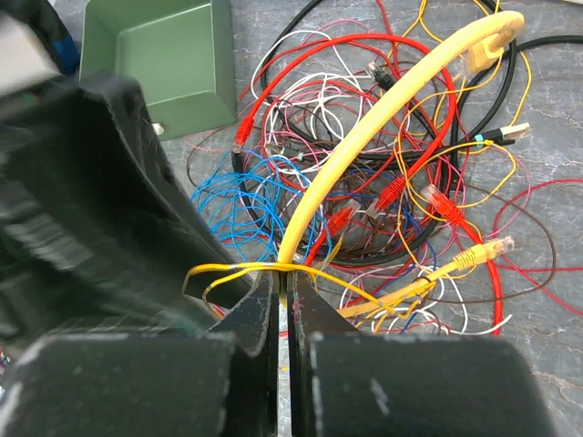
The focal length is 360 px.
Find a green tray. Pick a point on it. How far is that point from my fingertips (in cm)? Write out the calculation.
Where the fingertips would meet: at (285, 269), depth: about 14.9 cm
Green tray: at (173, 45), depth: about 48.2 cm
Ahead = object depth - fingertip depth = 48.2 - 14.9 = 33.3 cm
Right of the fingertips: about -15.7 cm
Down from the fingertips: about -25.9 cm
Straight-line distance = sqrt(ahead^2 + right^2 + down^2) = sqrt(33.3^2 + (-15.7)^2 + (-25.9)^2) = 45.0 cm
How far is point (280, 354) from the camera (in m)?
0.08
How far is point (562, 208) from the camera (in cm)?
31.5
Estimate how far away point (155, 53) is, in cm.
48.8
